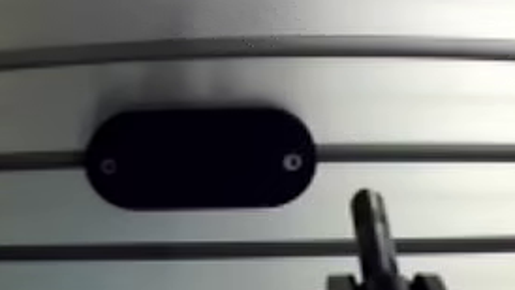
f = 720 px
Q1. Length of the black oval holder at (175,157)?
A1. 4.0 inches

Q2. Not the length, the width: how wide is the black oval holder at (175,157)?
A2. 1.7 inches

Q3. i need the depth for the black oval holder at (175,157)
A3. 12.4 inches

